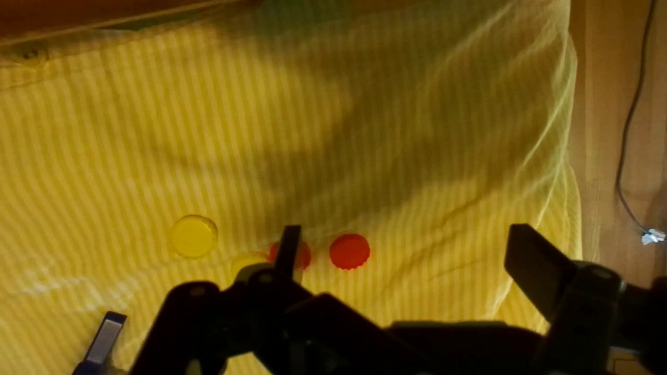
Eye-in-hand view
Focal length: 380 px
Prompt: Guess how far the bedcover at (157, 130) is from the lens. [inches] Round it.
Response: 10 in.

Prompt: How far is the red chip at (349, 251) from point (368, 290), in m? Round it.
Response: 0.04 m.

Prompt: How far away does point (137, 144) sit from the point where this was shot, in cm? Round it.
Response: 26 cm.

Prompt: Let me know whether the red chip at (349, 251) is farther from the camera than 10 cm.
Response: Yes.

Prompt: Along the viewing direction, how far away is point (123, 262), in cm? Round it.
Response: 29 cm.

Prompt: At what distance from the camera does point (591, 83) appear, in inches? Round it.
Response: 46 in.

